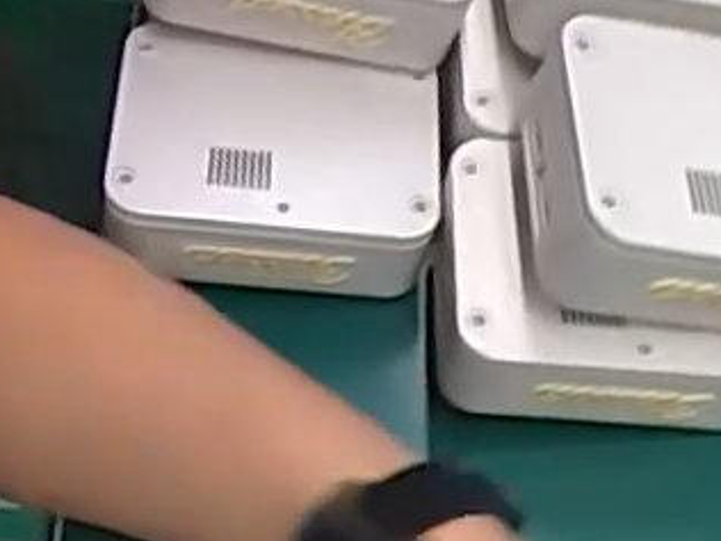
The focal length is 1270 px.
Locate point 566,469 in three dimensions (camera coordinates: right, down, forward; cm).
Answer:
(7.8, 7.5, 47.5)

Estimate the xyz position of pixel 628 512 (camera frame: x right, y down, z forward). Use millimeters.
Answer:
(99, 90, 469)

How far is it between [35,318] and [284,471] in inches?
3.58

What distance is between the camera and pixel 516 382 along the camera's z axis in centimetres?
45.3

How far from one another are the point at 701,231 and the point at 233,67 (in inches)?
8.02

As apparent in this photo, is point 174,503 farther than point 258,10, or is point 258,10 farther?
point 258,10

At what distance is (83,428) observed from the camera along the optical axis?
1.334ft

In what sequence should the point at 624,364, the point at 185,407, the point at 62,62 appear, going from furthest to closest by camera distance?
the point at 62,62 > the point at 624,364 > the point at 185,407

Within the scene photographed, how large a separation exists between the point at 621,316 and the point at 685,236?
0.043 metres

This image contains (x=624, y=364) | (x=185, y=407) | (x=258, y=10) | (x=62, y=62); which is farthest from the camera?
(x=62, y=62)

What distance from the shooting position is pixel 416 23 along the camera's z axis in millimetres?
497

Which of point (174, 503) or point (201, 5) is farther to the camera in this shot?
point (201, 5)

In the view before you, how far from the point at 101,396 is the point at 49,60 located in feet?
2.220

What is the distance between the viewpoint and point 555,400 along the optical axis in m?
0.467

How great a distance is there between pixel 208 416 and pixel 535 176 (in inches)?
5.76

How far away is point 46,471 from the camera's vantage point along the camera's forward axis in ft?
1.380

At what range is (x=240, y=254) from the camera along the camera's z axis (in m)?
0.490

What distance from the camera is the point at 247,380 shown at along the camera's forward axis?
388 millimetres

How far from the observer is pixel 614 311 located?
0.434 metres

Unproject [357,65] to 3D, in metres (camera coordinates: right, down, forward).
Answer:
(-0.001, -0.083, 0.517)

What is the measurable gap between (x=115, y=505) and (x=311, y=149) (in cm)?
16.4

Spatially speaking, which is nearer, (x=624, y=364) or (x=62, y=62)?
(x=624, y=364)

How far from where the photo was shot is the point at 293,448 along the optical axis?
38.4 cm
